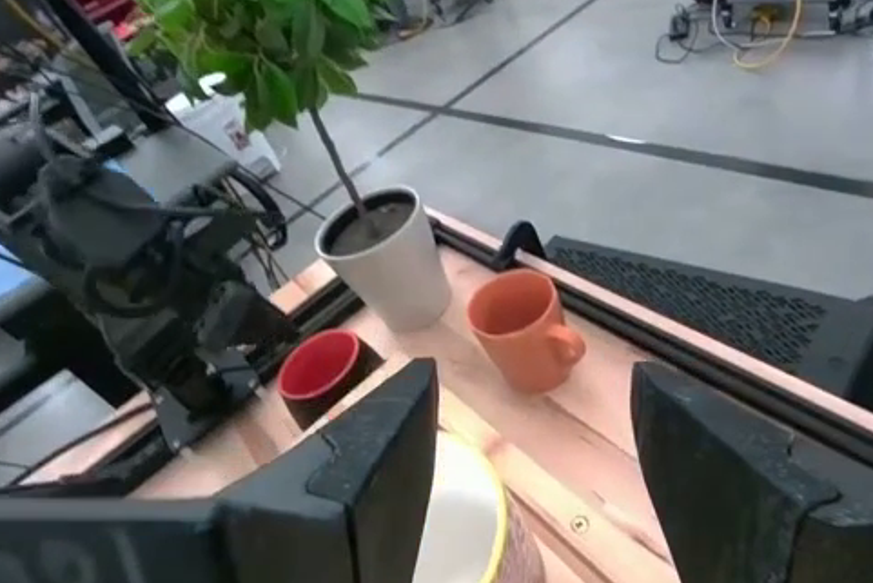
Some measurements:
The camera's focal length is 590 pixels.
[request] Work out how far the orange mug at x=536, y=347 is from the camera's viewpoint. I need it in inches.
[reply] It's roughly 21.2 in from the lens.
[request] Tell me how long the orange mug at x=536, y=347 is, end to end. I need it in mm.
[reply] That's around 120 mm.
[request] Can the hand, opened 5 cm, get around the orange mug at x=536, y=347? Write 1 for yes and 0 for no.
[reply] 0
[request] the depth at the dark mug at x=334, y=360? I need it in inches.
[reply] 23.3 in, roughly.
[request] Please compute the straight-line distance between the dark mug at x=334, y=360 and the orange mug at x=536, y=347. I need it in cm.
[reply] Close to 20.4 cm.
